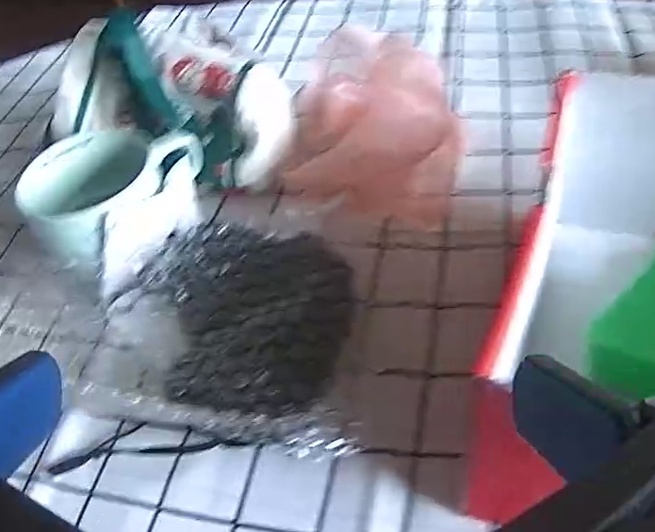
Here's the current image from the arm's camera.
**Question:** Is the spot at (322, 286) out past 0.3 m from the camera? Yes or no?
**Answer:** Yes

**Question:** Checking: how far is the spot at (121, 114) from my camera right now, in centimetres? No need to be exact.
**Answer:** I'd estimate 46 cm.

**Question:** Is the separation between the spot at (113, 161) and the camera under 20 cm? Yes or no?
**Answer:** No

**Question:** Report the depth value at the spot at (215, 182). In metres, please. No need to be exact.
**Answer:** Approximately 0.44 m.

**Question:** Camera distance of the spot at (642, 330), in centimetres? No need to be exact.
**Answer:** Depth: 27 cm.

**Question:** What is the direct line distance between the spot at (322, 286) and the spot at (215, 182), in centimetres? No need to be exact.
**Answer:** Close to 12 cm.

